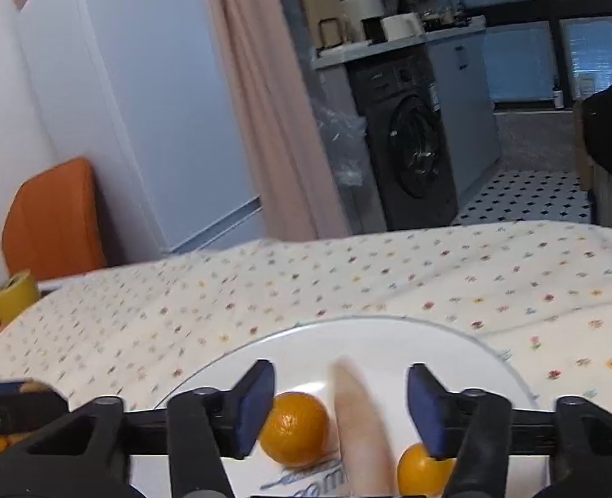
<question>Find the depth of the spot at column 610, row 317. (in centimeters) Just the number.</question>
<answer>22.2</answer>
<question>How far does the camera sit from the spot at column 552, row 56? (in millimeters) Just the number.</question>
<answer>2130</answer>
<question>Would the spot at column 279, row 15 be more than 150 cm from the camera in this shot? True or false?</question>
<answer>False</answer>
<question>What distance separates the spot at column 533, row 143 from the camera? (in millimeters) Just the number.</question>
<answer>2350</answer>
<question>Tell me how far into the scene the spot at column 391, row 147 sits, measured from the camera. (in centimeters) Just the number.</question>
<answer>169.5</answer>
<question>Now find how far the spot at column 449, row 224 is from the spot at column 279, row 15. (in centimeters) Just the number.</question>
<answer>128.1</answer>
